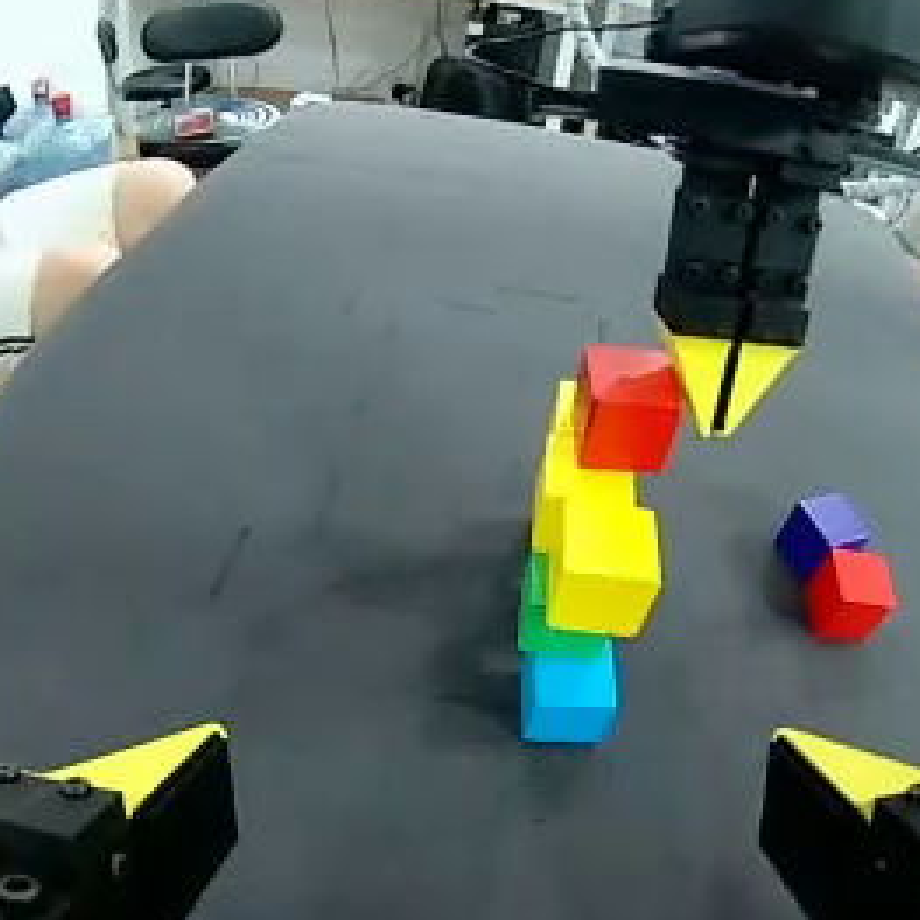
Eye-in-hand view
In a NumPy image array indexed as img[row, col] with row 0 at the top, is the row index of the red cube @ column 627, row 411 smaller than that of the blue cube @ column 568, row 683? Yes.
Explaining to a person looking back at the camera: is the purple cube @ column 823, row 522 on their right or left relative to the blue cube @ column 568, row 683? Left.
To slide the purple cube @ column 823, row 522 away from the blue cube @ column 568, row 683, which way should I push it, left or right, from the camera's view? Right.
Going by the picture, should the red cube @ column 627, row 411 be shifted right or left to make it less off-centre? Left.
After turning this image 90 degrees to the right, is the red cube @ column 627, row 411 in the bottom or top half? Bottom.
